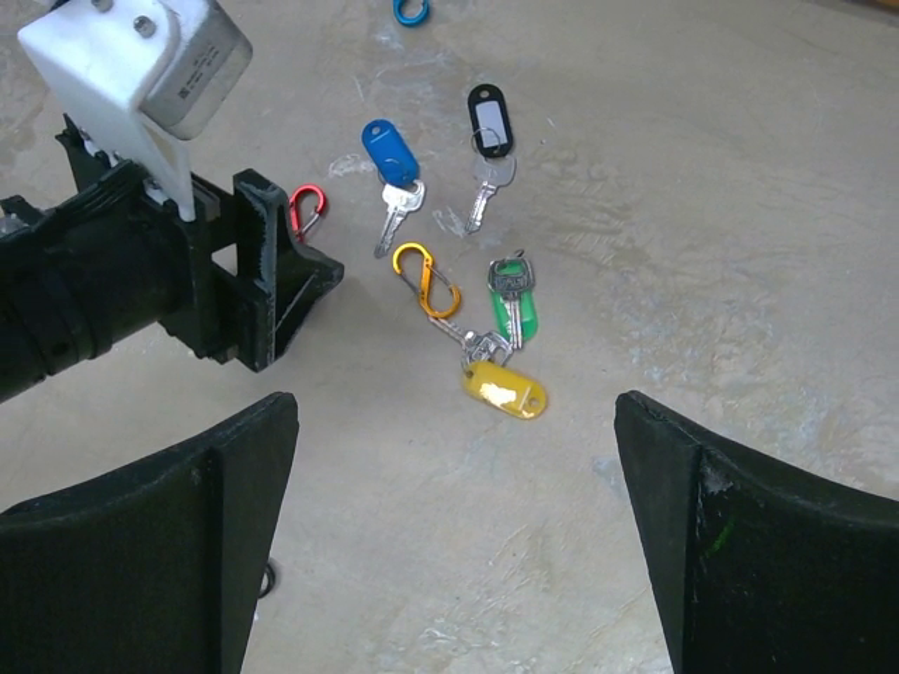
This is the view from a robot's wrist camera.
If you index the photo as a matrix with rows counted from the top, does the yellow key at pixel <488, 382> sit in an earlier row than the blue key at pixel <388, 150>?
(A) yes
(B) no

B

If the image is read out row by row starting from the top, is the blue key at pixel <388, 150> reached before the yellow key at pixel <488, 382>?
(A) yes
(B) no

A

